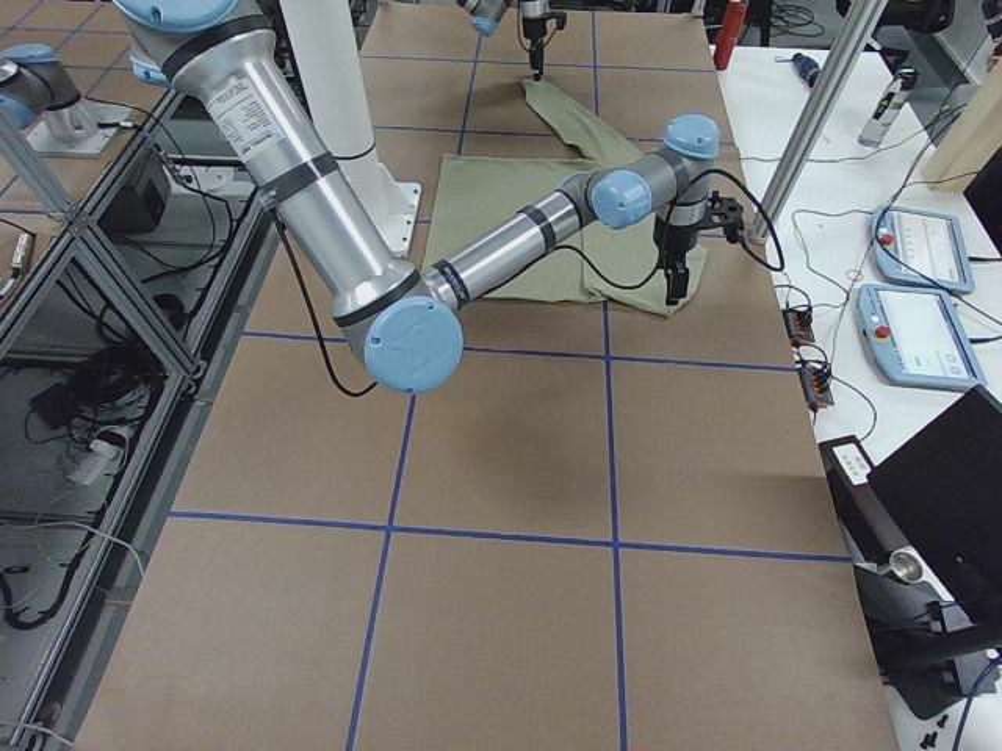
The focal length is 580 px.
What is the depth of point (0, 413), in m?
2.004
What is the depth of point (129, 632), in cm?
92.8
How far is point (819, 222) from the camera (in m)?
1.647
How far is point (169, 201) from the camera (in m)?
2.600
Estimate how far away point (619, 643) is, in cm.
91.6
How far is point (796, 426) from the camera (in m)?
1.146
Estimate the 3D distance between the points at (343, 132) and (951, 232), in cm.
163.2
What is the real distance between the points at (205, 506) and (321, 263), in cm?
64.4
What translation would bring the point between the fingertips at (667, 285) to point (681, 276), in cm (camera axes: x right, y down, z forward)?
-1.0, 0.1, -11.6
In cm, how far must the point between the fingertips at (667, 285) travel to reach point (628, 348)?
22.5
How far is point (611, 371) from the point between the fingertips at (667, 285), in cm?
23.7
